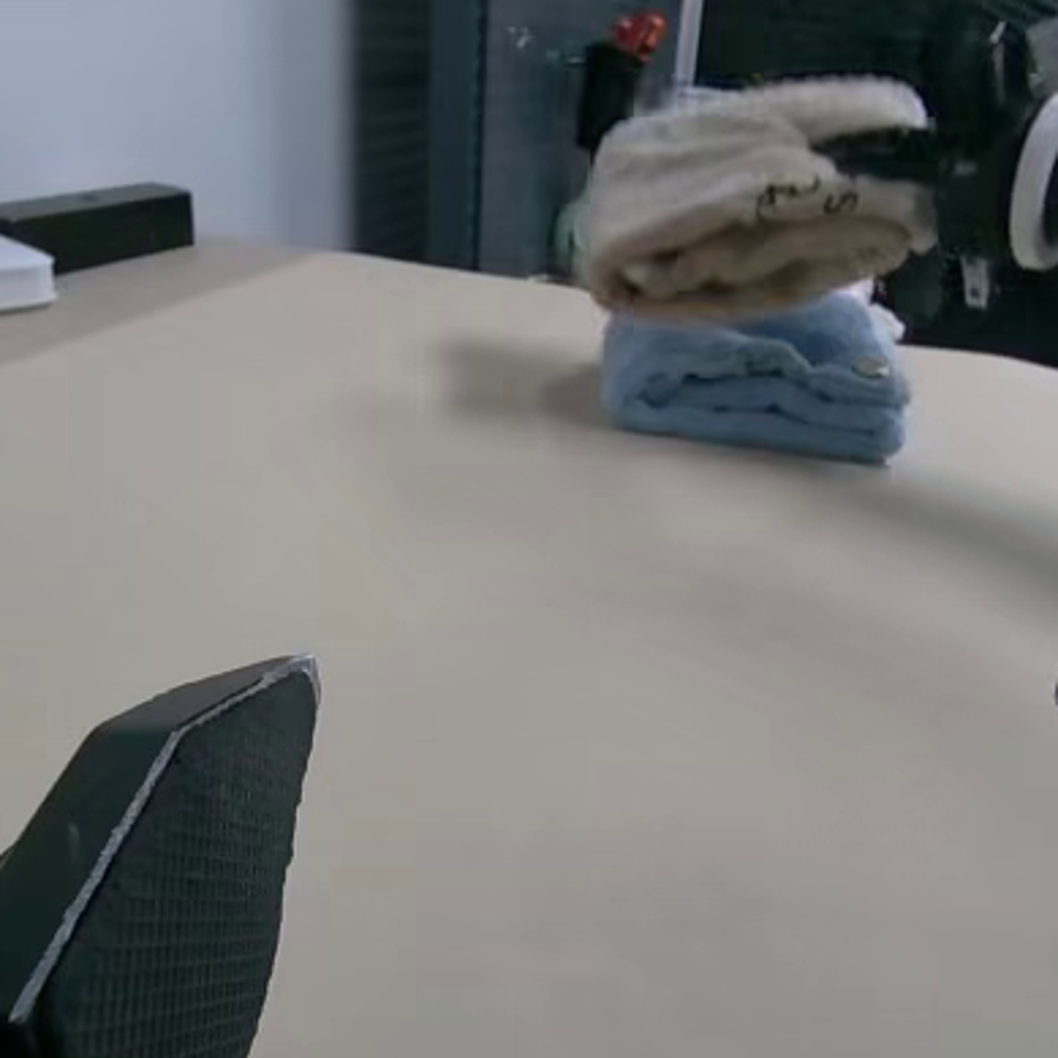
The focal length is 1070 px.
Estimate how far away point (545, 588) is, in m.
0.362
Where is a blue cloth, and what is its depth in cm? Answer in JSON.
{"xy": [803, 379], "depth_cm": 51.3}
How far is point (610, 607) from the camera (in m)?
0.354
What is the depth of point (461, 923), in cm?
22.2
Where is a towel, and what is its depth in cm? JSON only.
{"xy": [713, 216], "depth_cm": 45.9}
